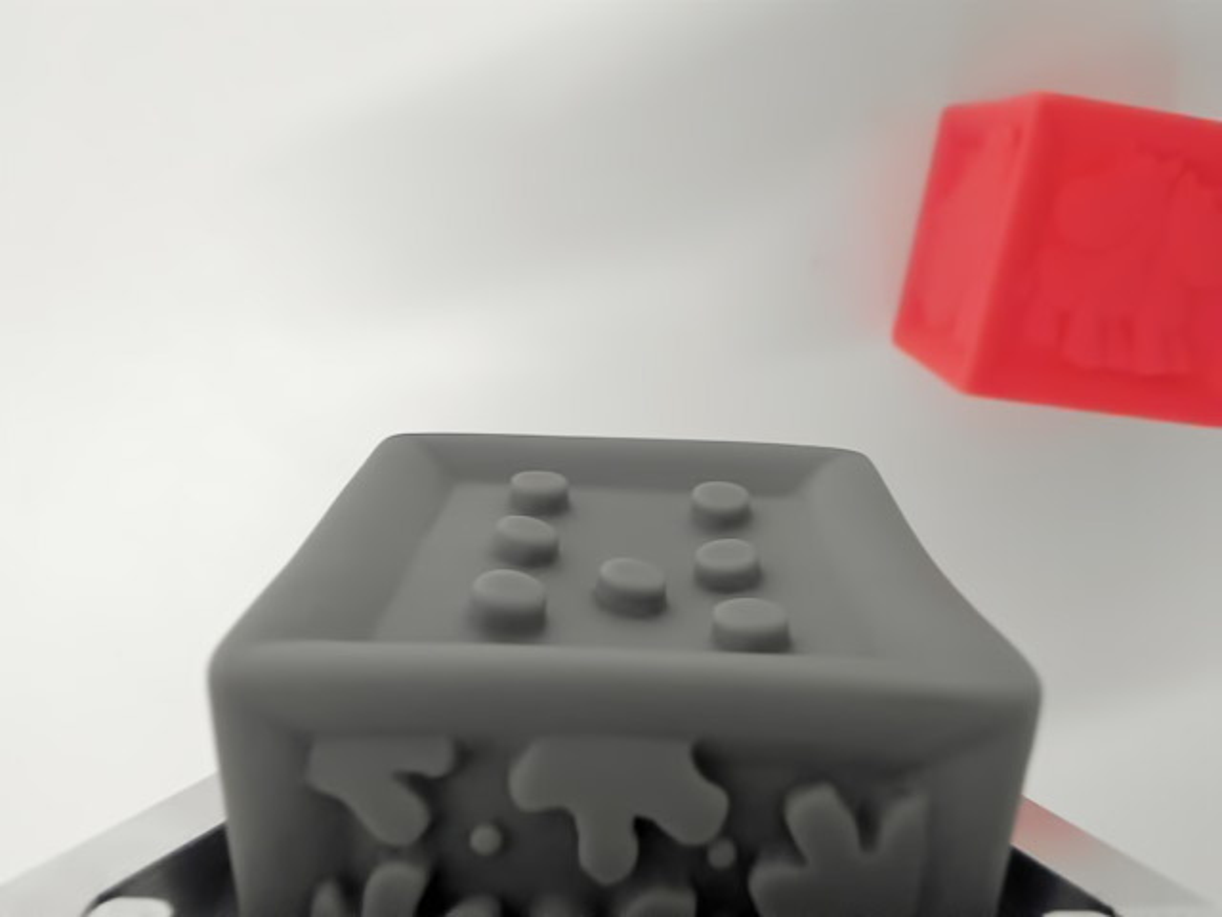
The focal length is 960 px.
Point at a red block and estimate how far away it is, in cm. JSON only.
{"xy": [1062, 285], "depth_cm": 17.6}
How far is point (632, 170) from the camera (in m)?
0.221
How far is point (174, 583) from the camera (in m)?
0.253
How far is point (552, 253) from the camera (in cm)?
22.7
